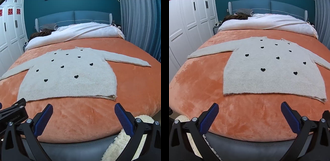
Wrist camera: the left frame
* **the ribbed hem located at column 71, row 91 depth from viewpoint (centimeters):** 28.1
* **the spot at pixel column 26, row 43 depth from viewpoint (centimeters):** 147.2
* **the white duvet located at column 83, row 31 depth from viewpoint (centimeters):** 98.9
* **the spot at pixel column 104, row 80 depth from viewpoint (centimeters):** 30.6
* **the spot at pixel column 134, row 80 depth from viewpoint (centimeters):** 31.8
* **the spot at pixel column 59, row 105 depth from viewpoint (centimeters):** 24.5
